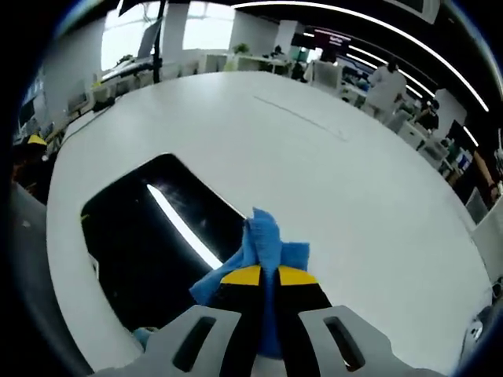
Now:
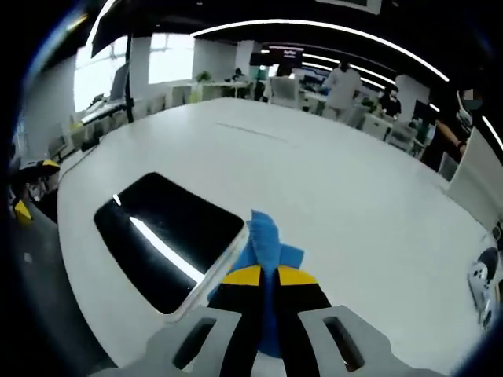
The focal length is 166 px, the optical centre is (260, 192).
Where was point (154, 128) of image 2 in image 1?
[181, 93]
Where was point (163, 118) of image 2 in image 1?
[193, 84]
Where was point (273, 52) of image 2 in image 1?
[318, 36]
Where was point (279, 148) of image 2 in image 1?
[335, 147]
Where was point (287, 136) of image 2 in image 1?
[340, 132]
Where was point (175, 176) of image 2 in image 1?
[198, 165]
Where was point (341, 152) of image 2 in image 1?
[394, 167]
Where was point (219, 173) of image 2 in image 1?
[263, 172]
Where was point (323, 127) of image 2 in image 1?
[372, 128]
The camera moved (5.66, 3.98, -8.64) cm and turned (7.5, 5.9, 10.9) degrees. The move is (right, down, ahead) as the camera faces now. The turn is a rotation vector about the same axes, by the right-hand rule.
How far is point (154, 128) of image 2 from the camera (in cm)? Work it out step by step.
Match in image 1: (181, 93)
Lens distortion: too large to triangulate
Estimated depth ≈ 50.0 cm
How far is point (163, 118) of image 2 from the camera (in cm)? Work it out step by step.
Match in image 1: (193, 84)
Lens distortion: too large to triangulate
Estimated depth ≈ 60.5 cm
